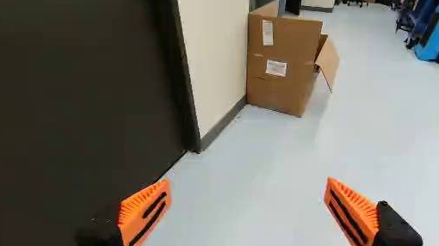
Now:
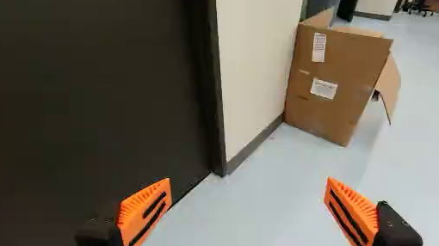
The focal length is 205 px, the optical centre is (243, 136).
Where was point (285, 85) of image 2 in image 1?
[244, 69]
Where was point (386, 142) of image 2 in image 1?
[333, 110]
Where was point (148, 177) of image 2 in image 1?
[132, 152]
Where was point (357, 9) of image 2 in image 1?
[303, 3]
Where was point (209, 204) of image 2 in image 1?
[189, 176]
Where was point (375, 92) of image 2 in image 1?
[316, 66]
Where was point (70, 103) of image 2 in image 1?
[63, 79]
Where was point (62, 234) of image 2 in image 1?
[61, 203]
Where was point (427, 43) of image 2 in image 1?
[363, 29]
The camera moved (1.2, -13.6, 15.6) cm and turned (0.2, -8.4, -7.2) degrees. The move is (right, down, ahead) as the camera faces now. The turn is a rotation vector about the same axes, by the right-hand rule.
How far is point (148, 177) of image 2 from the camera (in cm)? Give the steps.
Match in image 1: (132, 152)
Lens distortion: small
Corrected for the turn = (132, 152) rotated by (-0.2, 8.4, 7.2) degrees = (167, 140)
Shift in y = 140 − 177 = -37 px
Pixels from centre = 140 − 136 = 4 px
Depth = (focal length × move down − pixels from centre × move ahead) / shift = (205 × (-13.6) − 4 × 15.6) / (-37) = (-2788 − 62.4) / (-37) = -2850.4 / (-37) = 77.0 cm
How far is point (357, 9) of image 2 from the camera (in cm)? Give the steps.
Match in image 1: (303, 3)
Lens distortion: small
Corrected for the turn = (303, 3) rotated by (-0.2, 8.4, 7.2) degrees = (355, 7)
Shift in x = 355 − 357 = -2 px, too small to triangulate
Depth ≈ 452.7 cm
